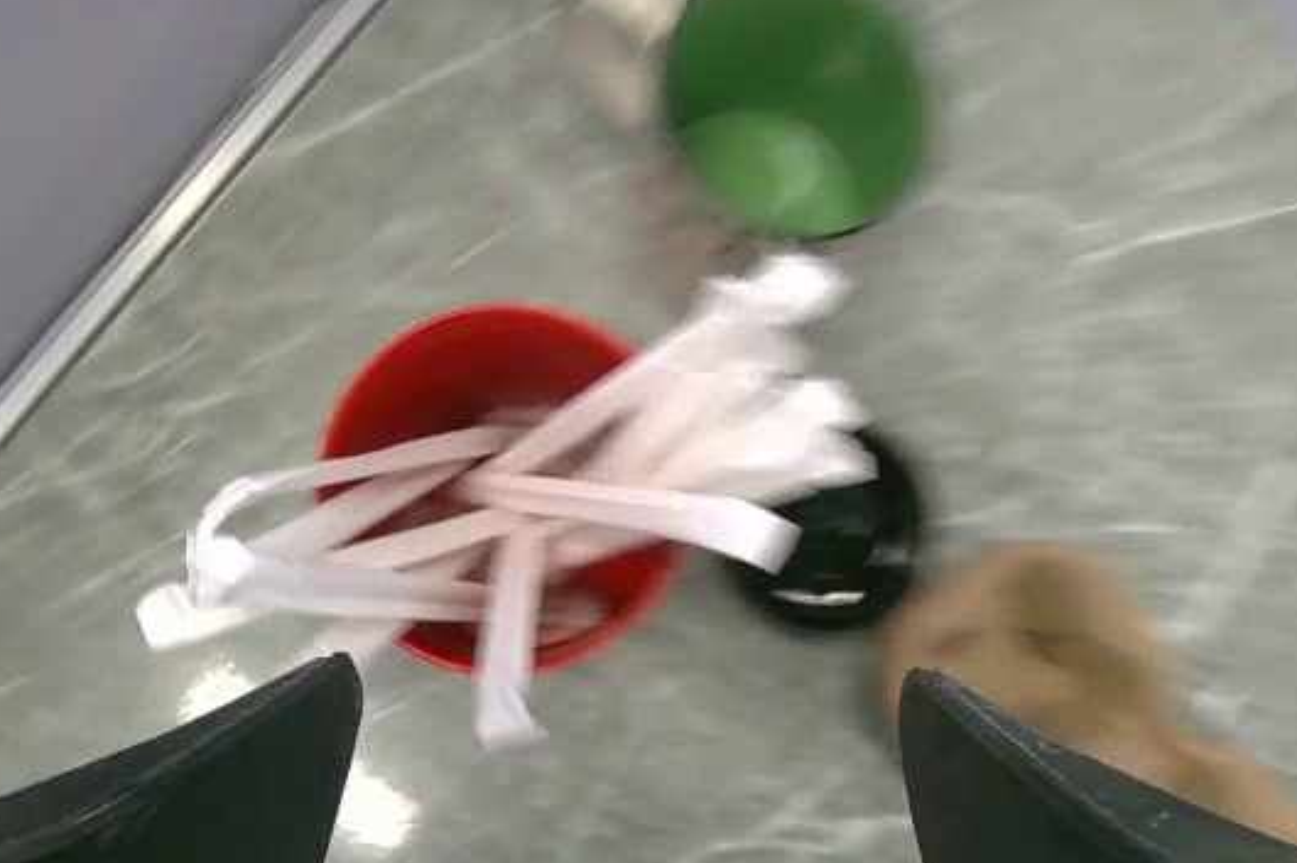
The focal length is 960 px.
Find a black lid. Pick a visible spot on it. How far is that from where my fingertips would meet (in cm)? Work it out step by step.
Where the fingertips would meet: pixel (625, 689), depth ~ 14.9 cm
Black lid: pixel (842, 547), depth ~ 42.3 cm
Ahead = object depth - fingertip depth = 42.3 - 14.9 = 27.4 cm
Right of the fingertips ~ 8.4 cm
Down from the fingertips ~ -3.0 cm
Distance = sqrt(ahead**2 + right**2 + down**2) = sqrt(27.4**2 + 8.4**2 + (-3.0)**2) = 28.8 cm
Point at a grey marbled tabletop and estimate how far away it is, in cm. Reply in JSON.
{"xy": [1158, 300], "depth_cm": 47.2}
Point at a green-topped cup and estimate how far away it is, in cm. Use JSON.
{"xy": [793, 99], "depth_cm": 37.5}
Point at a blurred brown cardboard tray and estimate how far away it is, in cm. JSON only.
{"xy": [1060, 655], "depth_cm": 41.6}
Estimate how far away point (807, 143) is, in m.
0.398
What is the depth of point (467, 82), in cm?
43.2
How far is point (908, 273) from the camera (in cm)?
45.5
